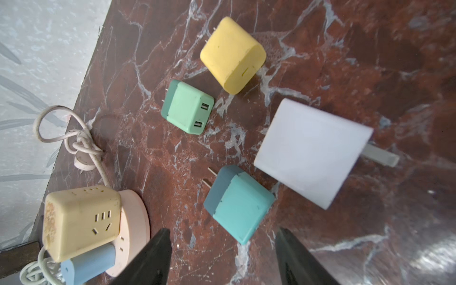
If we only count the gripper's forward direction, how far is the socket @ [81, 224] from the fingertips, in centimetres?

About 5.2 centimetres, forward only.

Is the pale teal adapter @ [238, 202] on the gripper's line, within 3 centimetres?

yes

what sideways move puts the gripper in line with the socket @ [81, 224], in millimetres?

My estimate is 150 millimetres to the left.

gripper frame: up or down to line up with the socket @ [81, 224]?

Move down.

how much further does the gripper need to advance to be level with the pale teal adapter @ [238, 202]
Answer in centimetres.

Estimated 2.9 centimetres.

